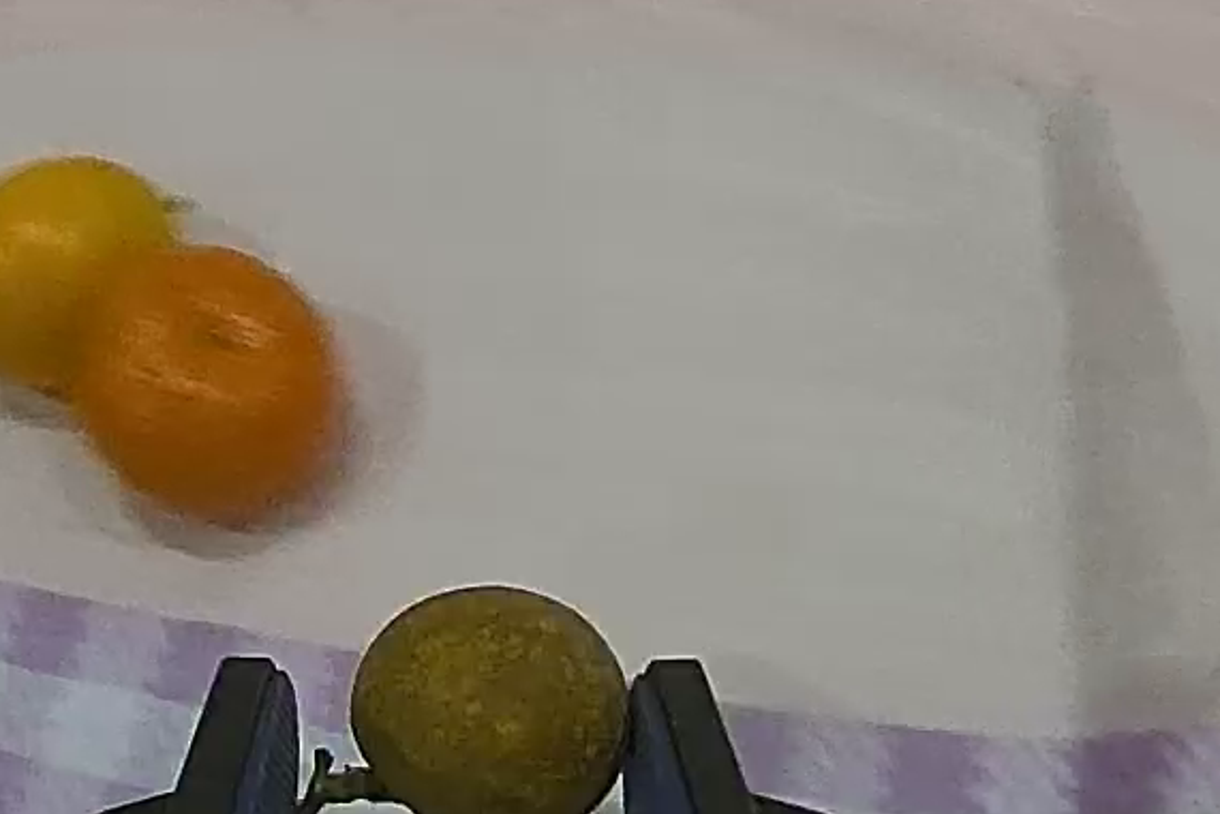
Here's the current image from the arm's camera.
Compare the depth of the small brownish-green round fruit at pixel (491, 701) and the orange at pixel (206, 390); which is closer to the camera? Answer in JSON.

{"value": "small brownish-green round fruit"}

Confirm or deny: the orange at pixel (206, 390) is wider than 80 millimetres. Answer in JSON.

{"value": false}

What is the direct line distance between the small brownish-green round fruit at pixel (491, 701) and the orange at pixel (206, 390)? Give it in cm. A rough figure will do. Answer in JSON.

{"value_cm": 8}

